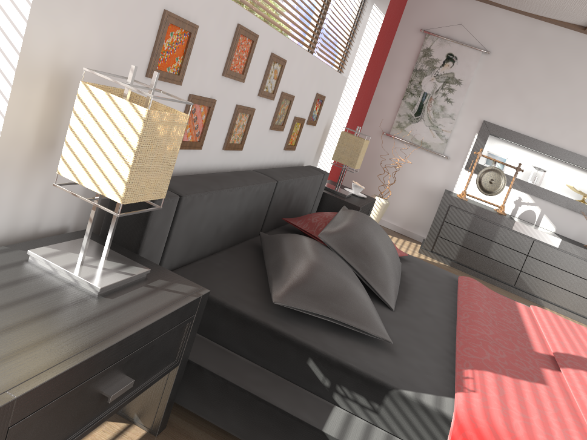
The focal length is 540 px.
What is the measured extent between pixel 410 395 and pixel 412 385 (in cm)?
7

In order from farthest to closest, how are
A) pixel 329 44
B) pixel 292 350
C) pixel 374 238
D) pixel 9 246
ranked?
pixel 329 44, pixel 374 238, pixel 292 350, pixel 9 246

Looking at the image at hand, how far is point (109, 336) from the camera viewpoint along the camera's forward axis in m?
1.05

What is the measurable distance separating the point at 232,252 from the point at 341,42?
3014mm

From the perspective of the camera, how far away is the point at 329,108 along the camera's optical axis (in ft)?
12.0

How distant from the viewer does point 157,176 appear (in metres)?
1.24

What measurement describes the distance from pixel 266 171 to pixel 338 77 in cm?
125

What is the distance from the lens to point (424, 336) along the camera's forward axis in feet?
6.61

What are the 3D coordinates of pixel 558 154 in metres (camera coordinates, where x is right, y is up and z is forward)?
(2.51, 0.62, 5.07)

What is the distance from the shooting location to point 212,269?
1897 mm

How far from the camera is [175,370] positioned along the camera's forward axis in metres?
1.43

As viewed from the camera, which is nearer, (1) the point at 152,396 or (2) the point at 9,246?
(2) the point at 9,246

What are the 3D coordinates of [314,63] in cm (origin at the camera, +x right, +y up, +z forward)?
(12, 87, 299)

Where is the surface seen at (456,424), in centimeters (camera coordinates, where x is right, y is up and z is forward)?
(44, -56, 146)

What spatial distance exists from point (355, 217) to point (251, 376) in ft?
3.67

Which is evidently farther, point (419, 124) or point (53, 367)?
point (419, 124)

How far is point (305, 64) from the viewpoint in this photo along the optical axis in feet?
9.36

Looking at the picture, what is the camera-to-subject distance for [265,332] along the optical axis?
1628mm

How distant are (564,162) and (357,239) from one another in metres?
3.95

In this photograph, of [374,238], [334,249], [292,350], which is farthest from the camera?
[374,238]

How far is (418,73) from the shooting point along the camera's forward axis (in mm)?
5357

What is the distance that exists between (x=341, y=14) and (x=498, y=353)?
315 centimetres

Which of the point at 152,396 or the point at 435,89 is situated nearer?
the point at 152,396
